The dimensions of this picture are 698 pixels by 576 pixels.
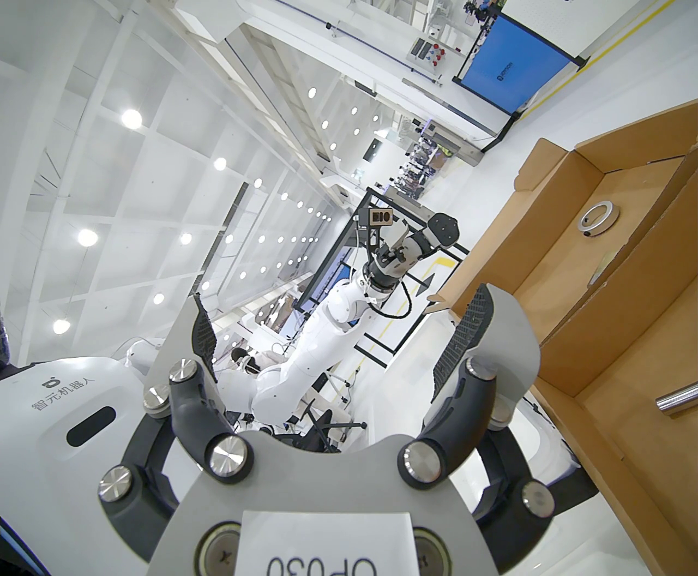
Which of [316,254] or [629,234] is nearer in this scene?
[629,234]

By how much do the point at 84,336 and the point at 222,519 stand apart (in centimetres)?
476.5

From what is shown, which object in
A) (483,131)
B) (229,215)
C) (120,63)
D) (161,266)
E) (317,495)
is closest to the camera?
(317,495)

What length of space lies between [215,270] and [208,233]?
79.4cm

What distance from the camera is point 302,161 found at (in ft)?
15.898

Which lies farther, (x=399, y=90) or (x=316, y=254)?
(x=316, y=254)

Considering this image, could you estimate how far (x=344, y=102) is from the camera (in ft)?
15.483

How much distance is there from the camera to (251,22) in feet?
8.658

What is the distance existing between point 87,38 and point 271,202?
3.323 m

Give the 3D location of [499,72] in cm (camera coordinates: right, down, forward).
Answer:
(154.2, -203.1, 264.1)

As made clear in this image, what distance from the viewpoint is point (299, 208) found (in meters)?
5.497

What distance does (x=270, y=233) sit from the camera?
17.803ft

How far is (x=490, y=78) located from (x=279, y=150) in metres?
3.260

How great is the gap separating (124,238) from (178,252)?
0.842 metres

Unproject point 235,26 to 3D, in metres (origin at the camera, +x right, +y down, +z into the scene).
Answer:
(-1.137, -2.362, 2.438)

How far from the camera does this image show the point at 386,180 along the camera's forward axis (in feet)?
15.870

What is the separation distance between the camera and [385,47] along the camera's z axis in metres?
2.539

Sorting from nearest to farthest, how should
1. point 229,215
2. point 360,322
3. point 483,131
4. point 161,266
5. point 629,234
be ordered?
1. point 629,234
2. point 360,322
3. point 483,131
4. point 161,266
5. point 229,215

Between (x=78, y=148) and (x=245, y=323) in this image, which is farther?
(x=245, y=323)

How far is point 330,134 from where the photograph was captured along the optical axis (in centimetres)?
491.6

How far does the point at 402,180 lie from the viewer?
4667mm

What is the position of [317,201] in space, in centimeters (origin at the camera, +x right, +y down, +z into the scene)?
(-69.2, -142.6, 555.1)

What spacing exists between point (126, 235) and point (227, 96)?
7.094 ft
